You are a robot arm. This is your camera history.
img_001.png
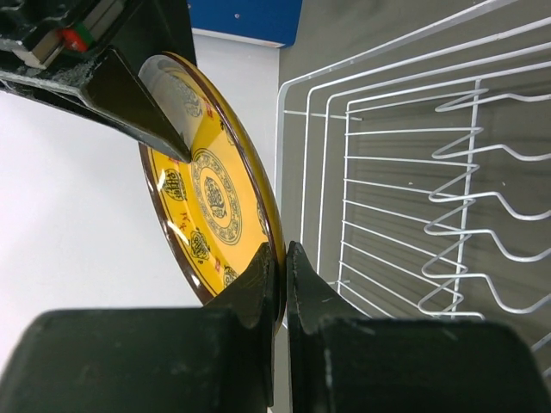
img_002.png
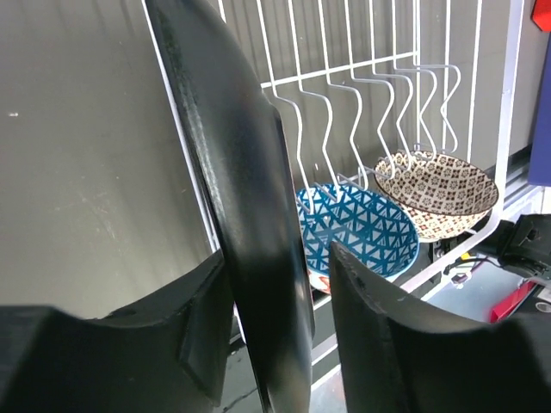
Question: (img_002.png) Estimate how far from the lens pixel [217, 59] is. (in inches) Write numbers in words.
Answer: Three inches

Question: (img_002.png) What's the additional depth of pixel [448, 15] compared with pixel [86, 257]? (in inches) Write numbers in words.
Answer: Six inches

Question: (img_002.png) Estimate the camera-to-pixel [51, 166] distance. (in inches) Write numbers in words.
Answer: Nine inches

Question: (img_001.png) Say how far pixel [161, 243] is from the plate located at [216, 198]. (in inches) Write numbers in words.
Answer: Twenty-one inches

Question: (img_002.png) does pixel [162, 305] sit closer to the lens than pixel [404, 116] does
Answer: Yes

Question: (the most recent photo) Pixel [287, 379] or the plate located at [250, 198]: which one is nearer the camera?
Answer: The plate located at [250, 198]

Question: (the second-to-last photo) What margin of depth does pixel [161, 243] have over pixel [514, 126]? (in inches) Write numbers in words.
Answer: Sixteen inches

